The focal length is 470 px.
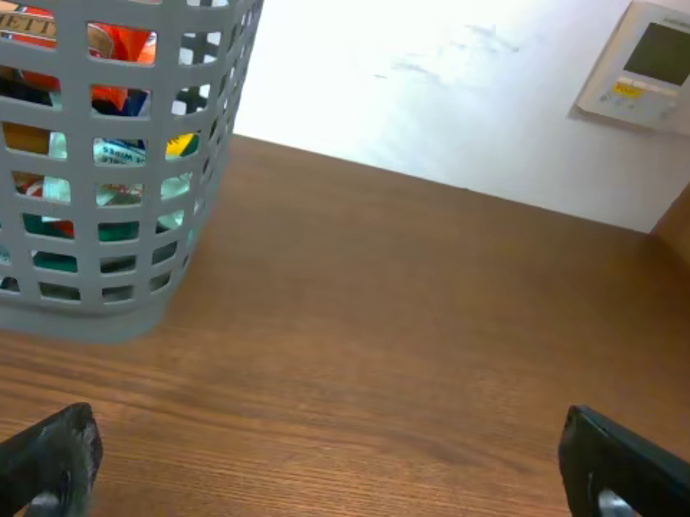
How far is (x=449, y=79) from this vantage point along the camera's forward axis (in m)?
0.570

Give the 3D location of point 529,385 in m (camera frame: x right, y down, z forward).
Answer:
(0.142, 0.098, 0.362)

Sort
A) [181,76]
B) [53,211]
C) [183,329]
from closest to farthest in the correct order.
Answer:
[181,76] < [53,211] < [183,329]

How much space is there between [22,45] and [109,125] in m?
0.038

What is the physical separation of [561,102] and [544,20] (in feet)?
0.342

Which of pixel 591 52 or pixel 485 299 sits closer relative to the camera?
pixel 485 299

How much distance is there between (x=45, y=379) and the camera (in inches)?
9.96

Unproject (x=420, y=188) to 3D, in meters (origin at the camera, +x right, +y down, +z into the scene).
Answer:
(0.097, -0.090, 0.607)

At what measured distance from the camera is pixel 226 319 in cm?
32.9

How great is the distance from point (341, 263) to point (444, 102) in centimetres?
28.8

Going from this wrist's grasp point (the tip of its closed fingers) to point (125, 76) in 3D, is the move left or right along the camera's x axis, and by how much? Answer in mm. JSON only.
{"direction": "left", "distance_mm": 80}

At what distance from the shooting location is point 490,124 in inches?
23.80

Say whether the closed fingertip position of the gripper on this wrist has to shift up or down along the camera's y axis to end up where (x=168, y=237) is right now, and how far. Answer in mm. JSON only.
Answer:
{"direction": "up", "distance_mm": 46}

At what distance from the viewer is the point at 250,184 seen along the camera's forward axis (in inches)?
19.53

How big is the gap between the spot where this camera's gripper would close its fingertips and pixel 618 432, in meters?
0.052

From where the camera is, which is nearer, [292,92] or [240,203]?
[240,203]

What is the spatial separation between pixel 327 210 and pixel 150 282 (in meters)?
0.253

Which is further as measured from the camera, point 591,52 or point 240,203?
point 591,52

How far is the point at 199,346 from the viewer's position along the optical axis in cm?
30.2

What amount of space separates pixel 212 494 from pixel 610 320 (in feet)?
1.364

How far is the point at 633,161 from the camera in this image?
2.107 ft

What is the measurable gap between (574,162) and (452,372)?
0.430 meters

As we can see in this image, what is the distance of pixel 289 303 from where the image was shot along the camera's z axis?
0.360 m

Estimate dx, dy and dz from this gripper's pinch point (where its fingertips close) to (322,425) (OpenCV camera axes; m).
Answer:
(-0.010, 0.066, 0.186)

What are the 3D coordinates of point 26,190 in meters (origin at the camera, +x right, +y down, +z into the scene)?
(-0.143, -0.031, 0.204)

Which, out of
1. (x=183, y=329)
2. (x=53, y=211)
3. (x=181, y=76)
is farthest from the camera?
(x=183, y=329)

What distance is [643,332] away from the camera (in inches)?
18.63
